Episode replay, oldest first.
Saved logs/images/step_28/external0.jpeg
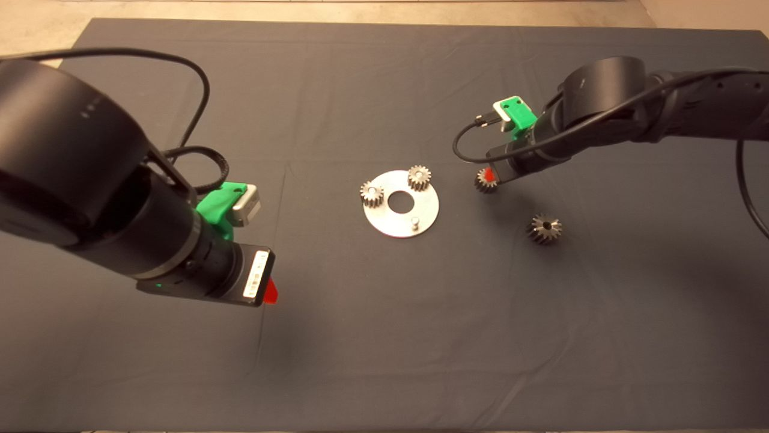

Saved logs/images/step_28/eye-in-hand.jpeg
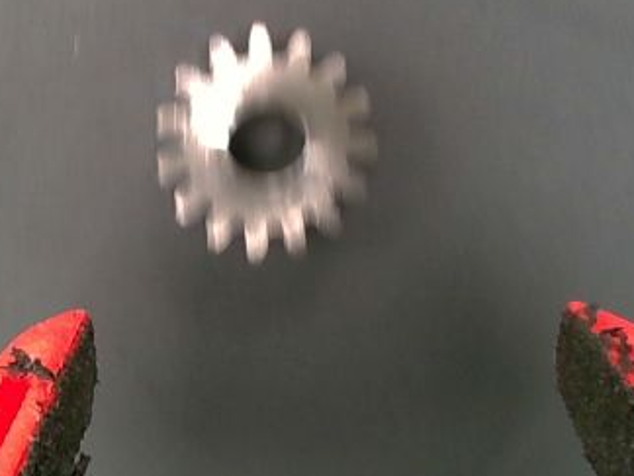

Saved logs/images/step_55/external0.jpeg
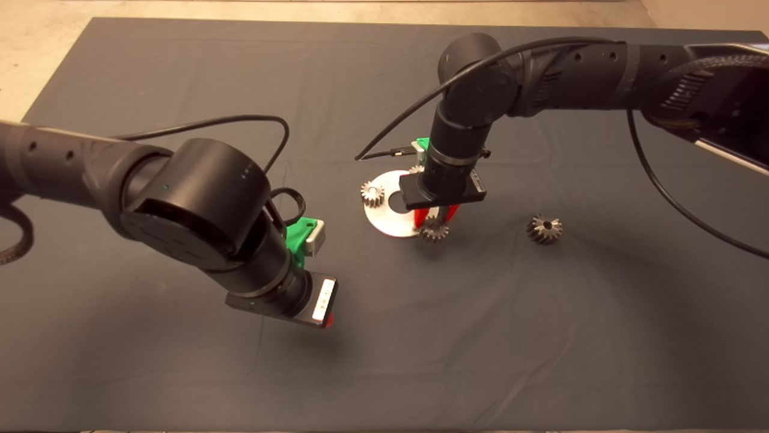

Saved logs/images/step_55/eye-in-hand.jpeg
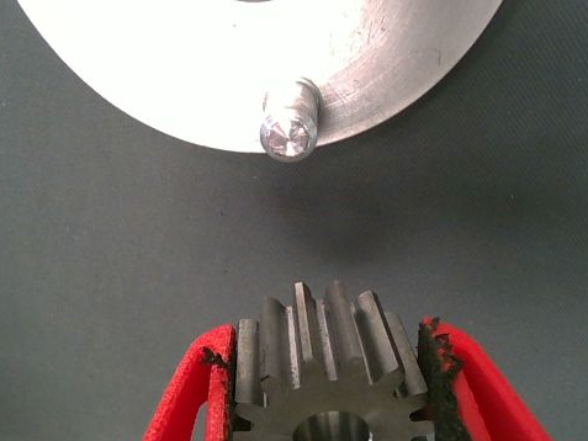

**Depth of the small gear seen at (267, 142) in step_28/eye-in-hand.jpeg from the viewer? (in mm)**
Around 172 mm.

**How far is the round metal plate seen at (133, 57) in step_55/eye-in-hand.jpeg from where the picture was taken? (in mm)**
Looks like 122 mm.

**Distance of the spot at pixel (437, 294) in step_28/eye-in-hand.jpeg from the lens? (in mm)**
Maybe 194 mm.

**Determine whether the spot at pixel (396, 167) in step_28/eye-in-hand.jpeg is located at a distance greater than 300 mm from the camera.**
No.

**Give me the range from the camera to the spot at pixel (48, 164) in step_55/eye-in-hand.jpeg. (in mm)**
Roughly 147 mm from the viewpoint.

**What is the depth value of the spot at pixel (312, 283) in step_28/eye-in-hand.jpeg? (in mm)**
Roughly 185 mm.

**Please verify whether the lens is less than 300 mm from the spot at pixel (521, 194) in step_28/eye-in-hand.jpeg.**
Yes.

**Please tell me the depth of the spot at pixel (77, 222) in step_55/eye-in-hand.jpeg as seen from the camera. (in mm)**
Around 159 mm.

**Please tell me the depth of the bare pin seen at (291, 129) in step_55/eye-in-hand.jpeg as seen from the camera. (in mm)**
114 mm, roughly.

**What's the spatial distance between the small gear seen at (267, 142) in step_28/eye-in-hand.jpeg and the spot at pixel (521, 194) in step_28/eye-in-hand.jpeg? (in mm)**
Approximately 66 mm.

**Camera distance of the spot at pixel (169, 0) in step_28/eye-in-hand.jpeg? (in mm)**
The camera is 159 mm from the spot at pixel (169, 0) in step_28/eye-in-hand.jpeg.

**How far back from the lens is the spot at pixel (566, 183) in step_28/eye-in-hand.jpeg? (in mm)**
It's roughly 194 mm from the lens.

